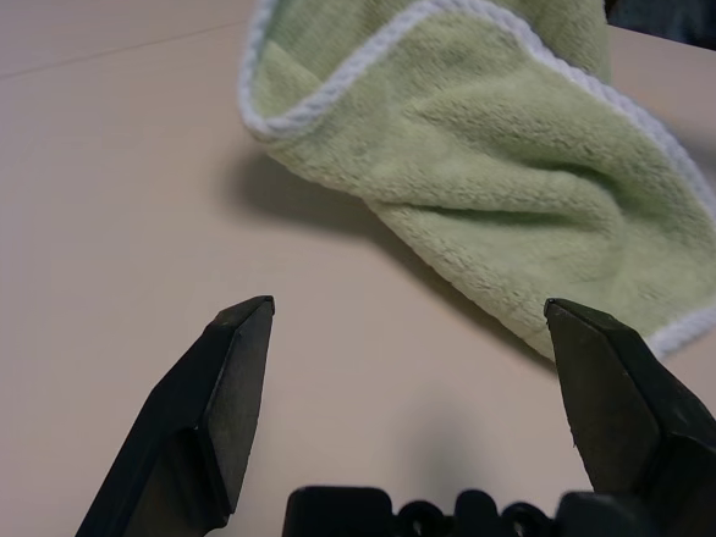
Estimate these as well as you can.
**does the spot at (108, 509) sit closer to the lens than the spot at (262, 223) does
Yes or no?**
yes

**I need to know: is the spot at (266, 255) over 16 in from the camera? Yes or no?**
no

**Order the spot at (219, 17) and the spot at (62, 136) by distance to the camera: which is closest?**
the spot at (62, 136)

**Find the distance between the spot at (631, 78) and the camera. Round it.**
roughly 20 in

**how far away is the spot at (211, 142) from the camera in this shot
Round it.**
roughly 13 in

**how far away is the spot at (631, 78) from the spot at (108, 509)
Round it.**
roughly 23 in

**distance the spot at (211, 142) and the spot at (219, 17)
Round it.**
roughly 10 in

